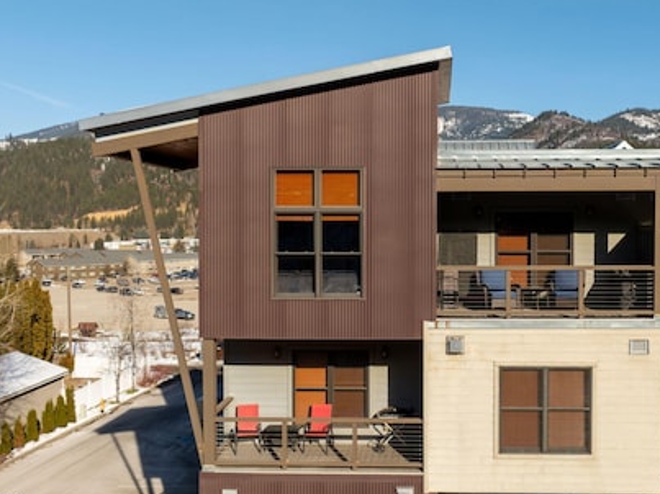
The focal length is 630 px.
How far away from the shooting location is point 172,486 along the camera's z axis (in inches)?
821

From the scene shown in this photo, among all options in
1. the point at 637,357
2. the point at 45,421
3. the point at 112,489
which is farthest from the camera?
the point at 45,421

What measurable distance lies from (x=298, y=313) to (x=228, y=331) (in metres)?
1.37

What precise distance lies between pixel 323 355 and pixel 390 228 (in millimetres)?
3787

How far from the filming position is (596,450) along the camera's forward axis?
1119 cm

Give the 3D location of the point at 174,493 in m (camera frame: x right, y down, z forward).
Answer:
(-4.73, 7.60, 20.25)

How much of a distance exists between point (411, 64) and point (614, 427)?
768cm

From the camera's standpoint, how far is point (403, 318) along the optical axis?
1158 cm

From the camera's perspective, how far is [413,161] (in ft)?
37.6

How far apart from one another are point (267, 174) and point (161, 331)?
53.8 metres

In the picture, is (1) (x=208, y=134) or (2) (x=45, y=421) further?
(2) (x=45, y=421)

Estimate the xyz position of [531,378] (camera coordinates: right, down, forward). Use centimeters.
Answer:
(376, 247, 1140)

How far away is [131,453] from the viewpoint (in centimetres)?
2477

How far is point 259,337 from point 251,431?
2.50 meters

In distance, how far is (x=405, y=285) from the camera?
455 inches

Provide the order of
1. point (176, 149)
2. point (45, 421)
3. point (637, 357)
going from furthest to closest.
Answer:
point (45, 421) > point (176, 149) > point (637, 357)

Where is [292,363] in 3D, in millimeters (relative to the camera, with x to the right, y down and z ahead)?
(-792, 2552, 13946)

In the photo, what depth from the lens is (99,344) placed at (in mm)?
51111

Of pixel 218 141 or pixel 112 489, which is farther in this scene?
pixel 112 489

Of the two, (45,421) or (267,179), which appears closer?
(267,179)

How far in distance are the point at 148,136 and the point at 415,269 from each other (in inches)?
223

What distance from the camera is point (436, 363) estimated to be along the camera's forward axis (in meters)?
11.6

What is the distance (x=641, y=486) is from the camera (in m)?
11.1
